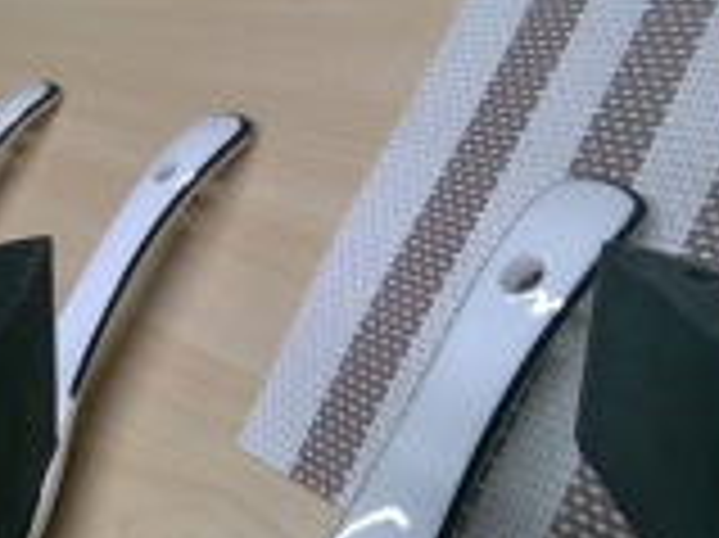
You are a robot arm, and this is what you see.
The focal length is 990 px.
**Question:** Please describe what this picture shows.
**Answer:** Several curved, glossy white handles with dark edges extend over a light wooden surface and a woven striped mat, with dark gripper fingers visible at both sides.

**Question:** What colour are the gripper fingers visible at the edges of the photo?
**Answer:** The gripper fingers are black.

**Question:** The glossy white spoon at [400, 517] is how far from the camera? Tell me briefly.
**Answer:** Around 13.6 centimetres.

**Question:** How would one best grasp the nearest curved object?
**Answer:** Grip it across its narrow width.

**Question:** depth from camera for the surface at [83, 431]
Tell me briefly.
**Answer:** Roughly 19.9 centimetres from the viewpoint.

